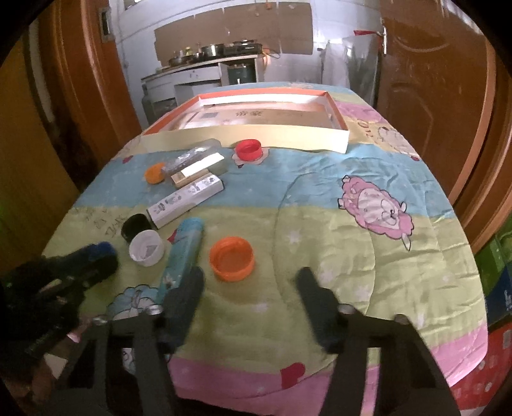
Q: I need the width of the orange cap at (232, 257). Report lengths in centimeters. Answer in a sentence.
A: The orange cap at (232, 257) has a width of 3.0 cm.
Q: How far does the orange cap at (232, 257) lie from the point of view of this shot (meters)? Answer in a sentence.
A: The camera is separated from the orange cap at (232, 257) by 0.134 m.
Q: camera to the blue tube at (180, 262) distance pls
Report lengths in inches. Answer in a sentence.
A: The blue tube at (180, 262) sits 5.1 in from the camera.
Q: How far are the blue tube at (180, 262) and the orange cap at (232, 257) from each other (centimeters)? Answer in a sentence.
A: The actual distance between the blue tube at (180, 262) and the orange cap at (232, 257) is close to 3.7 cm.
